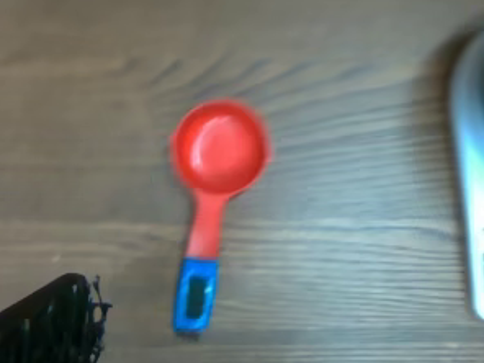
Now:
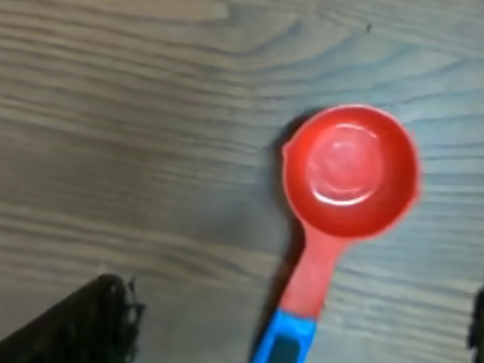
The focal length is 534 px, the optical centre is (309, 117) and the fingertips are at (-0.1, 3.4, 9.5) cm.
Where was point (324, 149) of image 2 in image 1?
[202, 139]
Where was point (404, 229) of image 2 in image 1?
[278, 188]
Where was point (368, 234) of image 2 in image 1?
[241, 188]
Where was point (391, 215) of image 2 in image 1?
[254, 171]
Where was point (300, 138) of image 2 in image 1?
[179, 130]
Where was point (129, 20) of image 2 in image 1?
[58, 81]
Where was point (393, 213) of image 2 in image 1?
[255, 170]
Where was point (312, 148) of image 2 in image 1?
[193, 139]
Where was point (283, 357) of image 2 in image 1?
[196, 292]
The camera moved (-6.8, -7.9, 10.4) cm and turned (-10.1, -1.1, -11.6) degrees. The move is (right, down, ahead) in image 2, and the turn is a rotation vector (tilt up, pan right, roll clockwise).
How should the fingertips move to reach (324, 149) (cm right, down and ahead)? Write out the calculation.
In image 1: (202, 139)
Lens distortion: small
Corrected for the turn = (202, 139) rotated by (10.1, 1.1, 11.6) degrees = (219, 24)
Parallax in y = 24 − 149 = -125 px
Pixels from centre = 24 − 117 = -93 px
Depth = (focal length × move down − pixels from centre × move ahead) / parallax = (534 × (-7.9) − (-93) × 10.4) / (-125) = (-4218.6 − (-967.2)) / (-125) = -3251.4 / (-125) = 26.0 cm
Right of the camera = (x − centre x) × depth / focal length = (324 − 309) × 26.0 / 534 = 0.7 cm
Down from the camera = (y − centre y) × depth / focal length = (149 − 117) × 26.0 / 534 = 1.6 cm
From the fingertips = (right, down, depth) − fingertips = (0.7, 1.6, 26.0) − (-0.1, 3.4, 9.5) = (0.8, -1.8, 16.5) cm
Between the fingers? no
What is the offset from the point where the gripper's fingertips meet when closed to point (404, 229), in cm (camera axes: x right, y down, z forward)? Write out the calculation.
In image 1: (278, 188)
Lens distortion: small
Corrected for the turn = (278, 188) rotated by (10.1, 1.1, 11.6) degrees = (284, 87)
Parallax in y = 87 − 229 = -142 px
Pixels from centre = 87 − 117 = -30 px
Depth = (focal length × move down − pixels from centre × move ahead) / parallax = (534 × (-7.9) − (-30) × 10.4) / (-142) = (-4218.6 − (-312)) / (-142) = -3906.6 / (-142) = 27.5 cm
Right of the camera = (x − centre x) × depth / focal length = (404 − 309) × 27.5 / 534 = 4.9 cm
Down from the camera = (y − centre y) × depth / focal length = (229 − 117) × 27.5 / 534 = 5.8 cm
From the fingertips = (right, down, depth) − fingertips = (4.9, 5.8, 27.5) − (-0.1, 3.4, 9.5) = (5.0, 2.4, 18.0) cm
Between the fingers? no
